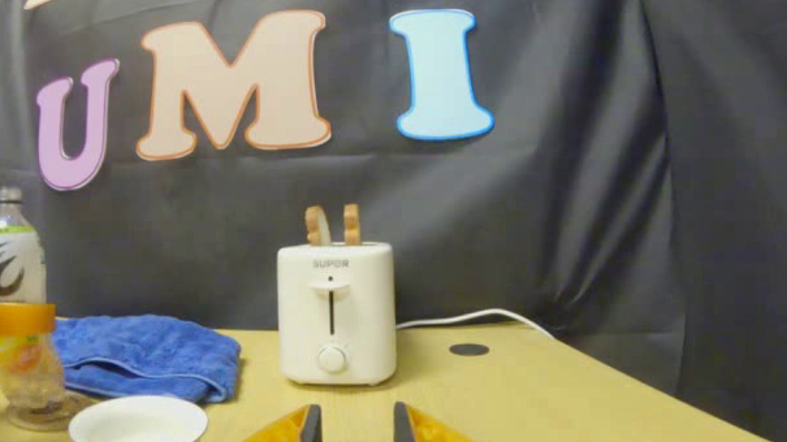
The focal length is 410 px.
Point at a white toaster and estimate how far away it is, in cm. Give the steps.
Pixel: (334, 274)
Edges: (279, 316), (394, 312)
Size in the image = √((394 - 279)² + (316 - 312)²) = 115 px
True size ≈ 13.7 cm
Depth = focal length · true size / size in the image = 410 · 13.7 / 115 = 48.8 cm
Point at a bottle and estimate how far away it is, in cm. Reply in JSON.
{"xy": [11, 265], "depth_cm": 26.1}
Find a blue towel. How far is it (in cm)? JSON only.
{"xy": [167, 356], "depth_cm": 45.3}
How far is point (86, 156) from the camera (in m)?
0.759
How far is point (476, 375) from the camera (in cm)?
49.6
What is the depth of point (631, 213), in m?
0.752
